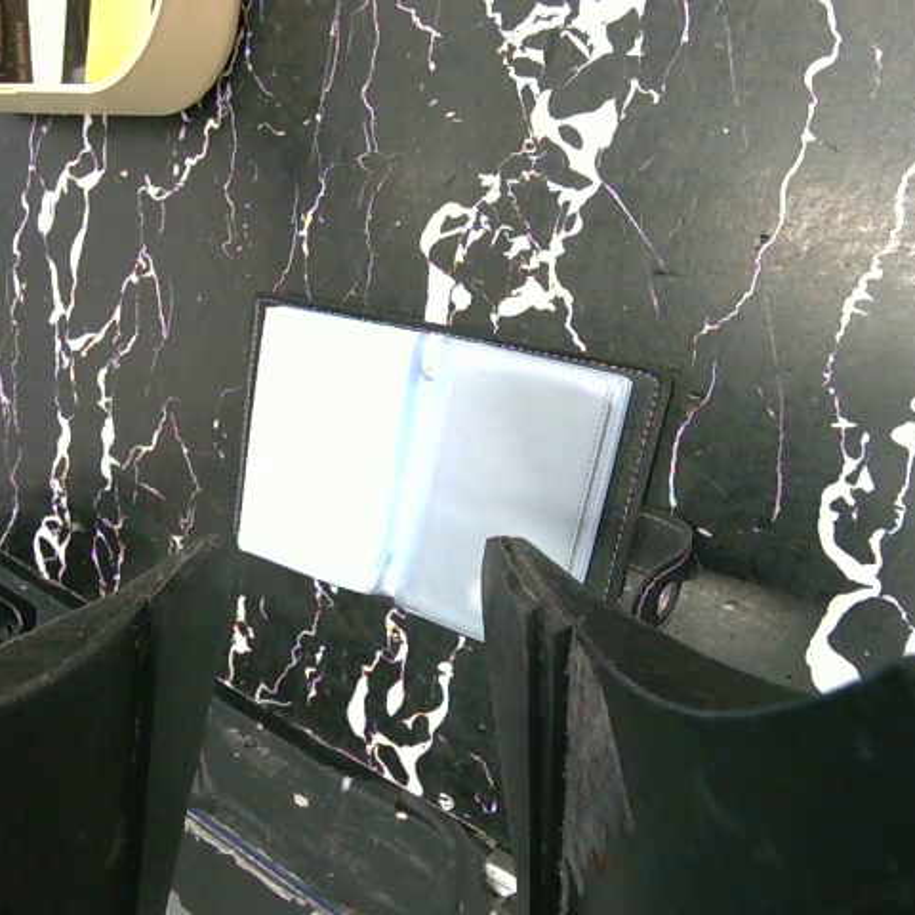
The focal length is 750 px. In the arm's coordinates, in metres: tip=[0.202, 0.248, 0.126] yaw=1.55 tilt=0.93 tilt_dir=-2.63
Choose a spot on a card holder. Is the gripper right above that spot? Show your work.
Card holder: at (408, 443)
Spot straight below the gripper: (551, 485)
Offset right in the picture ~ -0.052 m
Offset up in the picture ~ 0.012 m
Picture right, in the arm's axes = (cos(yaw), sin(yaw)) = (cos(1.55), sin(1.55)) = (0.021, 1.000)
Picture up, in the arm's axes = (-sin(yaw), cos(yaw)) = (-1.000, 0.021)
Move = offset right * picture right + offset up * picture up = -0.052 * (0.021, 1.000) + 0.012 * (-1.000, 0.021) = (-0.013, -0.052) m
Target = tip + move = (0.202, 0.248) + (-0.013, -0.052) = (0.189, 0.196) m
Length of the move = sqrt((-0.013)**2 + (-0.052)**2) = 0.054 m
Lined up (within 0.02 m)? 0.054 >= 0.02, so no
